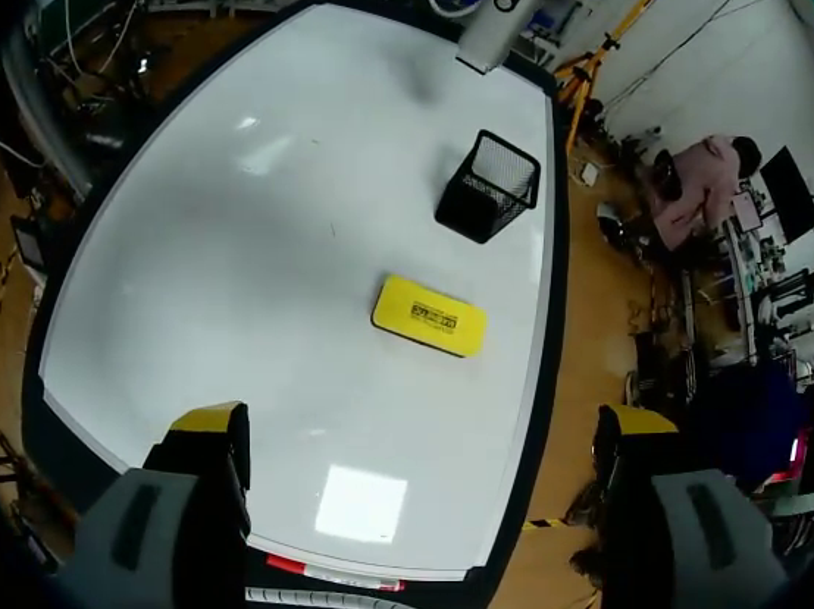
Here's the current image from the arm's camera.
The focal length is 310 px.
What's the physical length of the yellow eraser? (Unit: cm) Number only.

11.0

Edge to edge, how wide is the yellow eraser? (Unit: cm) Number only.

5.0

